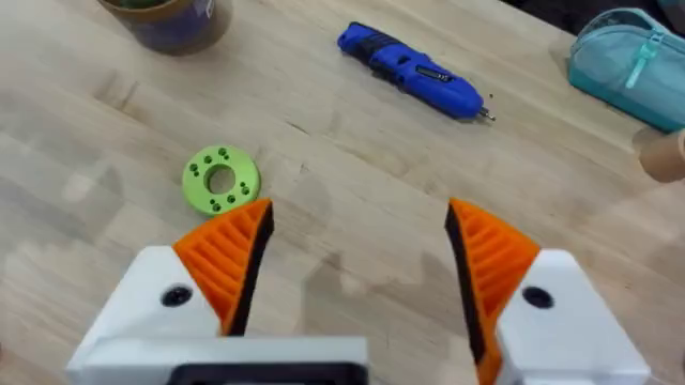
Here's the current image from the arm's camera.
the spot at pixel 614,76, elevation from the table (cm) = 5.1
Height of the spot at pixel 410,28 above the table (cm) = 0.0
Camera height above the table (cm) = 48.8
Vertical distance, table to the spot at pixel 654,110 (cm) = 3.5
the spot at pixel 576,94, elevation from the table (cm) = 0.0
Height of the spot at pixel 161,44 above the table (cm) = 2.0
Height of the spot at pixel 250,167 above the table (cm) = 1.7
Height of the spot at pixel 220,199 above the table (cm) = 1.6
